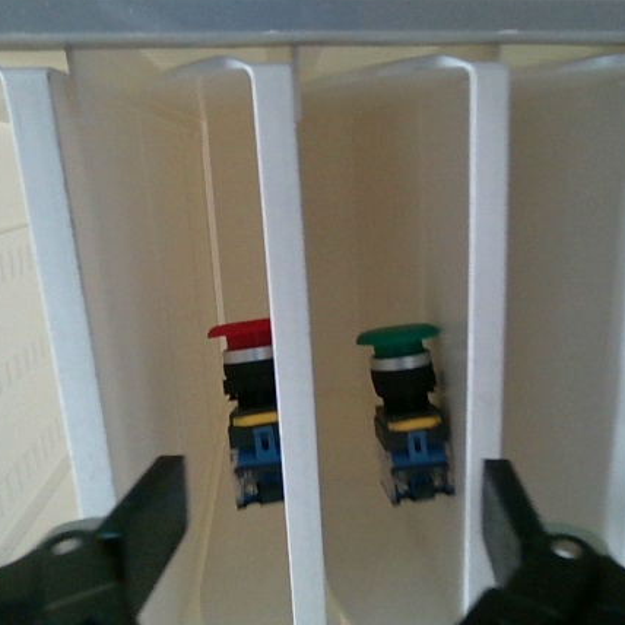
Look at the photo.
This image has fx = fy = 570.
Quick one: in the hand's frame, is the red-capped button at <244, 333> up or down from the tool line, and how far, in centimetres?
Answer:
The TCP, moving up or down in gripper coordinates to center on the red-capped button at <244, 333>, needs to go 3 cm up.
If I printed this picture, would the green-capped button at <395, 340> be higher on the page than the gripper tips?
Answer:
Yes.
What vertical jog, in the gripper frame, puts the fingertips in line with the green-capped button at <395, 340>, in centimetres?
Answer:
The up/down move of the end effector in its own frame that lines it up with the green-capped button at <395, 340> is 3 cm up.
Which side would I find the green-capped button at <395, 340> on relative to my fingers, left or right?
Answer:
Compared with the jaws, the green-capped button at <395, 340> is off to the right.
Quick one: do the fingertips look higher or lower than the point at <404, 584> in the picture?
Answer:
In the picture, the fingertips appear higher than the point at <404, 584>.
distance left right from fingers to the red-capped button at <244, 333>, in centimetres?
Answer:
Measured left/right from the fingertips, the red-capped button at <244, 333> sits 4 cm left.
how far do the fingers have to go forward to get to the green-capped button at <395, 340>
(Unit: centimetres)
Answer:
Counting only the direction the gripper points, the green-capped button at <395, 340> is ahead of the jaw tips by 9 cm.
